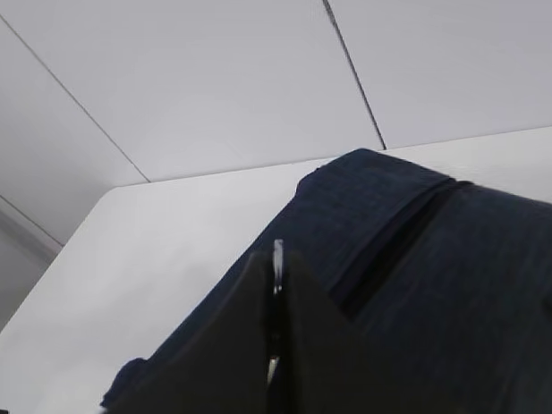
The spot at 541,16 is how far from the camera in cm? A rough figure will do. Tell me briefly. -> That's 35 cm.
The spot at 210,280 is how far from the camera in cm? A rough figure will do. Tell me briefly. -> That's 50 cm.
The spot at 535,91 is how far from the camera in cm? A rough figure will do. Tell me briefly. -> That's 40 cm.
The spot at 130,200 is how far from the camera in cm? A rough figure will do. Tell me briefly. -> That's 73 cm.
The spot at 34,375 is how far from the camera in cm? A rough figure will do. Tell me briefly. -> That's 53 cm.
